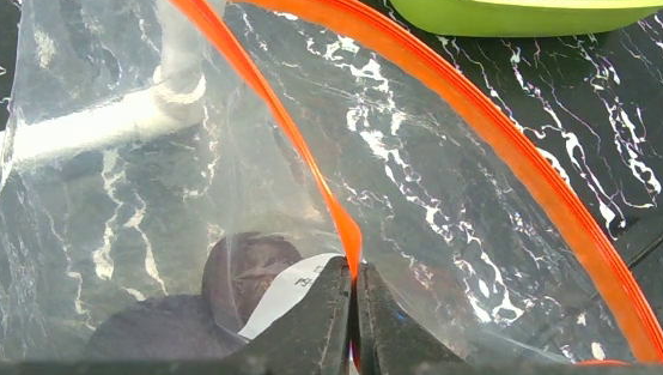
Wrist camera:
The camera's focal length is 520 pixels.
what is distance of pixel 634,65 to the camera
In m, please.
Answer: Around 0.566 meters.
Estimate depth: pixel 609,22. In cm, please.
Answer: The depth is 51.0 centimeters.
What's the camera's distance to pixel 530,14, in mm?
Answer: About 449 millimeters.
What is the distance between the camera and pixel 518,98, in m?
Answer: 0.492 meters, roughly.
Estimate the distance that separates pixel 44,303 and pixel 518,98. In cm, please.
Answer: approx 42.3 centimeters
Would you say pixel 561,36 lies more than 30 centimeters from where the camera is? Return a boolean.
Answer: True
